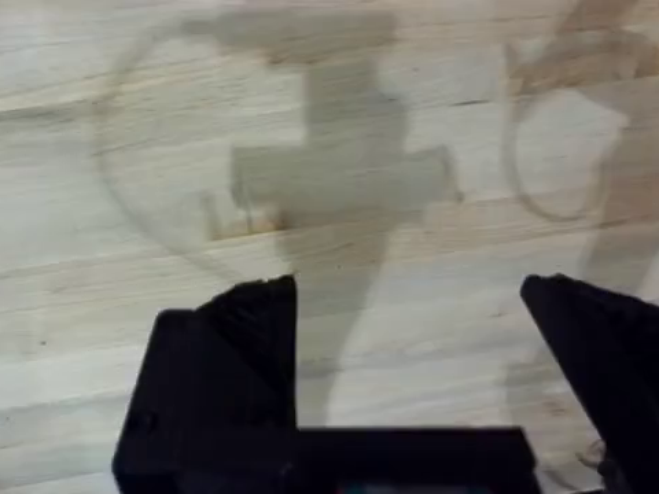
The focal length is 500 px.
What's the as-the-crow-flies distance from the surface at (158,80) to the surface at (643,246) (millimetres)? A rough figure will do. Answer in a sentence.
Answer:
Measured point to point, the surface at (158,80) and the surface at (643,246) are 489 millimetres apart.
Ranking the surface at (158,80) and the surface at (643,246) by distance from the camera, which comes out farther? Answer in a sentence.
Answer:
From the camera's viewpoint, the farther of the surface at (158,80) and the surface at (643,246) is the surface at (643,246).
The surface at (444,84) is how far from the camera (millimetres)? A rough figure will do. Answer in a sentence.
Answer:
The estimated depth of the surface at (444,84) from the camera is 451 millimetres.
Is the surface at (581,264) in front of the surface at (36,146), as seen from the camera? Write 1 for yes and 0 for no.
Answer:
0
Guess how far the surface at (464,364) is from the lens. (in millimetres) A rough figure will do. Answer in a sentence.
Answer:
The range from the camera to the surface at (464,364) is 530 millimetres.
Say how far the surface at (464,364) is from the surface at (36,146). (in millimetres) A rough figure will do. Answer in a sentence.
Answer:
The estimated distance from the surface at (36,146) to the surface at (464,364) is 460 millimetres.
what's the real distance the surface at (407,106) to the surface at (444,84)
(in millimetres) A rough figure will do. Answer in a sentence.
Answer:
distance from the surface at (407,106) to the surface at (444,84) is roughly 37 millimetres
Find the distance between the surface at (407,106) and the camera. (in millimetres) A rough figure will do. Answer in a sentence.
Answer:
Along the camera's viewing axis, the surface at (407,106) is 452 millimetres out.
